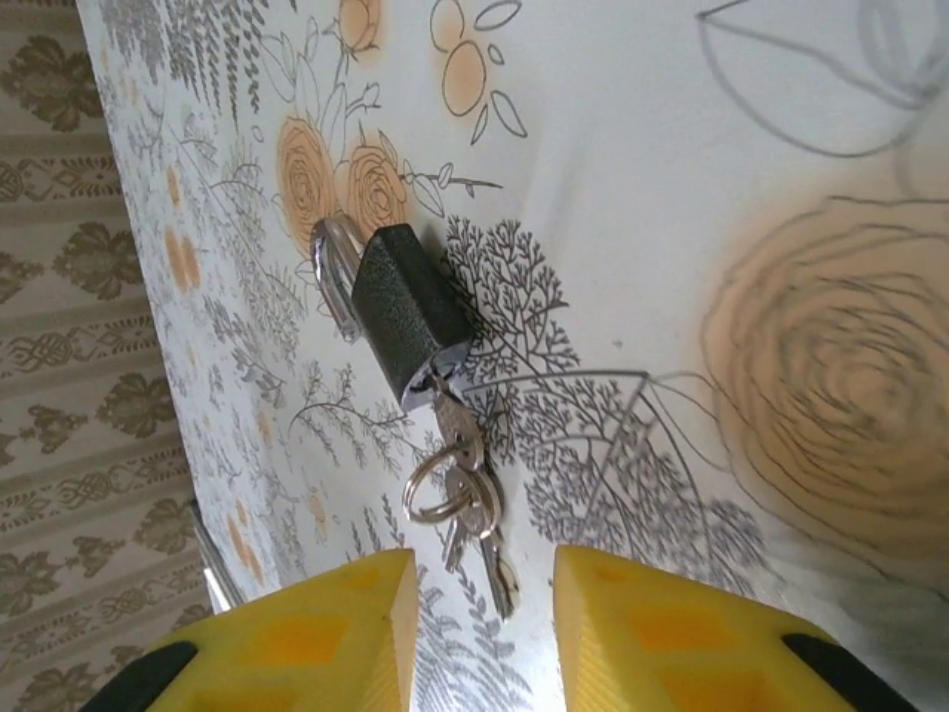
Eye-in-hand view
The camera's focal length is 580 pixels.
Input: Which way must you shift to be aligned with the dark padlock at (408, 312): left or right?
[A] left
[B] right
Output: A
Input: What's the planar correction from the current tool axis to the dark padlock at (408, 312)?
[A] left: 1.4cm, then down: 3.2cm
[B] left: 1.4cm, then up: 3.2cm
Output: B
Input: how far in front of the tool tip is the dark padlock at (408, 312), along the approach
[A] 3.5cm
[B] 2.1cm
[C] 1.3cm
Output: A
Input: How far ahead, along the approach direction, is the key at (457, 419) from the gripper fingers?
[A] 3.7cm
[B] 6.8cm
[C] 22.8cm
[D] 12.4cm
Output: A
